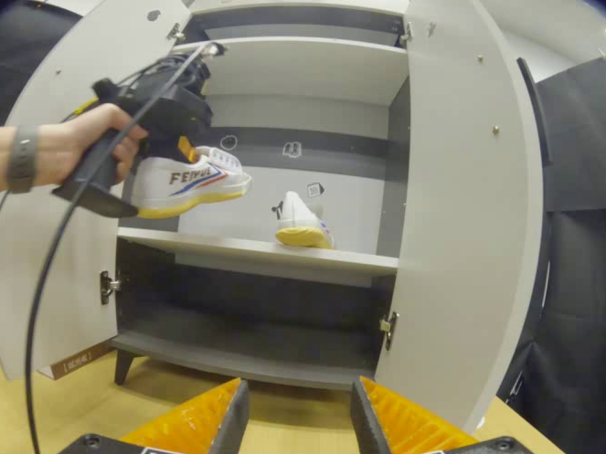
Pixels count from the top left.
Operator: Depth of the open cabinet at <298, 71> from the viewer?
Robot: roughly 0.580 m
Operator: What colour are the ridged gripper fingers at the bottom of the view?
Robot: Orange
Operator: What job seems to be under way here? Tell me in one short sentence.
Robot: Someone is using a hand-held gripper to move a pair of shoes at a cabinet shelf.
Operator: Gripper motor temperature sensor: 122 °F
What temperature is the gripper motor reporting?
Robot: 122 °F
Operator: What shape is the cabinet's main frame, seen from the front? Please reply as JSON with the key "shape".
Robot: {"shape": "rectangular"}
Operator: Distance, point <284, 289> to the open cabinet at <298, 71>?
Robot: roughly 0.573 m
